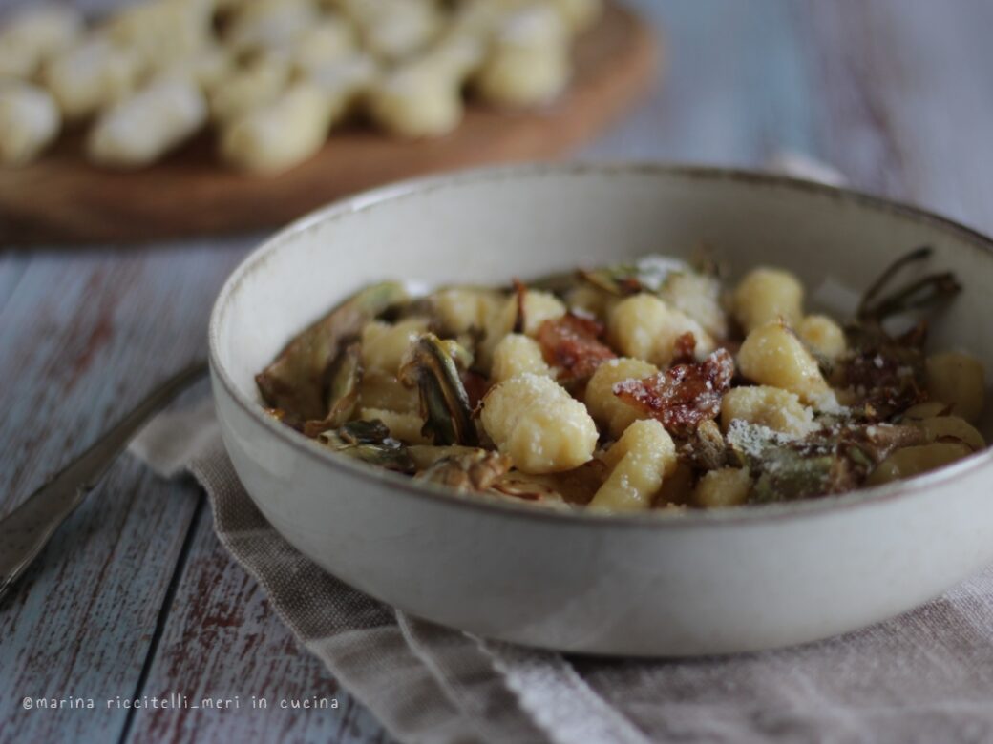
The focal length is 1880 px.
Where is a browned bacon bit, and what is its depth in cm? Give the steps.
Pixel: (682, 393)
Endpoints: (623, 400), (731, 379)
Size in the image = √((731 − 623)² + (400 − 379)²) = 110 px
Actual size ≈ 2.6 cm
Depth = focal length × actual size ÷ size in the image = 1880 × 2.6 ÷ 110 = 44.4 cm
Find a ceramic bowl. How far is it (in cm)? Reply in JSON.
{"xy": [644, 553], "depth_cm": 37.0}
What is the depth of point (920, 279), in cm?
50.2
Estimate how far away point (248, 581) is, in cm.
45.4
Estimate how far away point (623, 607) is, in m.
0.378
